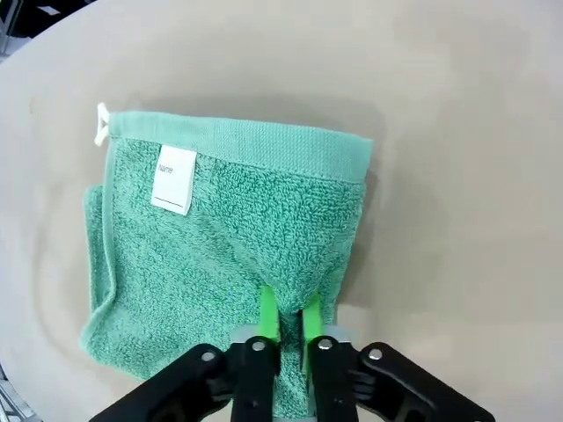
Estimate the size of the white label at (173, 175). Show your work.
Real size ≈ 3.1 cm
Edge pixels: (169, 210), (178, 147)
Size in pixels = √((178 − 169)² + (210 − 147)²) = 64 px
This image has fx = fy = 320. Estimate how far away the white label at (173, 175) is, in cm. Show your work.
Depth = focal length × real size ÷ size in pixels = 320 × 3.1 ÷ 64 = 15.5 cm
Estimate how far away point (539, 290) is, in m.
0.123
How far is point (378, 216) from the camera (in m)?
0.152
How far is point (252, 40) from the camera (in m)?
0.166
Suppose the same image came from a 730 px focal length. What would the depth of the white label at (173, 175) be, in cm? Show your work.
Depth = focal length × real size ÷ size in pixels = 730 × 3.1 ÷ 64 = 35.4 cm
